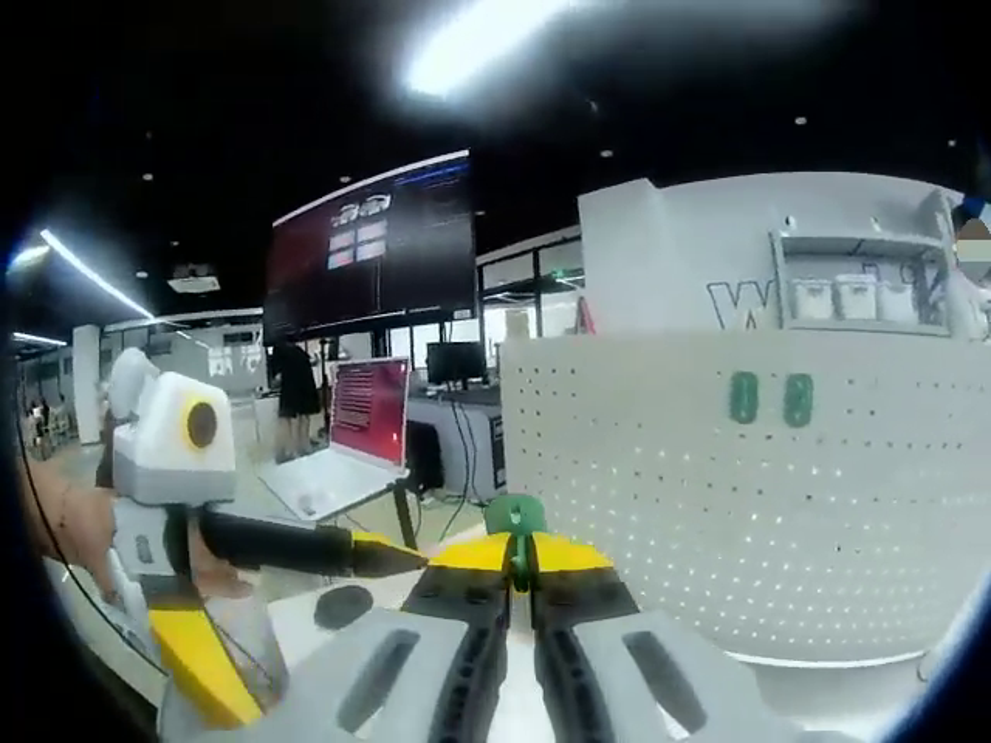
What's the physical length of the dark monitor located at [452, 362]? Report lengths in metres.
roughly 0.56 meters
What does the dark monitor located at [452, 362] measure across? Report lengths in metres.
roughly 0.37 meters
What's the camera depth reading for the dark monitor located at [452, 362]? Report lengths in metres.
roughly 3.04 meters
